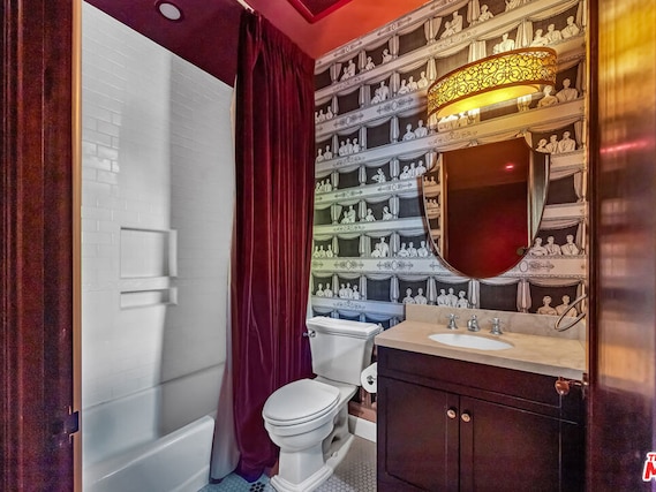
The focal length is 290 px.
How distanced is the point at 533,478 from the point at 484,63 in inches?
70.7

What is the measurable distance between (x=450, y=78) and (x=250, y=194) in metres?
1.26

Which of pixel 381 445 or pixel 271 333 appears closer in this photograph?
pixel 381 445

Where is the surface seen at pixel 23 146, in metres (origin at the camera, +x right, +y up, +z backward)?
(-0.46, 0.15, -0.43)

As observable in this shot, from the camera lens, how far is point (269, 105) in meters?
1.81

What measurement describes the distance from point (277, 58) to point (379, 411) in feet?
7.12

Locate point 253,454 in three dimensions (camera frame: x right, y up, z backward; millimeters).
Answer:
(-420, -1172, -1607)

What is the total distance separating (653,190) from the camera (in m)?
0.31

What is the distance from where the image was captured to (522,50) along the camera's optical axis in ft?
4.31

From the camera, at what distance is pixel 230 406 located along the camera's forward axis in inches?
64.3

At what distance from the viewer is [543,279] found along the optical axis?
1.41m

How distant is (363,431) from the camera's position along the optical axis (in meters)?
1.93

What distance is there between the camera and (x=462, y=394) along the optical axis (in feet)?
3.85

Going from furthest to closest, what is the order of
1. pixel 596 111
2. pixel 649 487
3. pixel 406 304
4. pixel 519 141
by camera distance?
pixel 406 304 > pixel 519 141 > pixel 596 111 > pixel 649 487

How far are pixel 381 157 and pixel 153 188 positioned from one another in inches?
58.9

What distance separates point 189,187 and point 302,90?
42.5 inches

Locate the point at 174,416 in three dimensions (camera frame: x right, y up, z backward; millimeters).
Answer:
(-995, -1109, -1863)

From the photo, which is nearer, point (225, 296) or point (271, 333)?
point (271, 333)

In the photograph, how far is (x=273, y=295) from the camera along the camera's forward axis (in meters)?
1.79

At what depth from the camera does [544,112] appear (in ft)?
4.64

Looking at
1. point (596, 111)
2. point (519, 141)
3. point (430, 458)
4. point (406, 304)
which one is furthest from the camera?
point (406, 304)

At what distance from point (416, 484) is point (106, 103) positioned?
2546 millimetres

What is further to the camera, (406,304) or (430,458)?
(406,304)
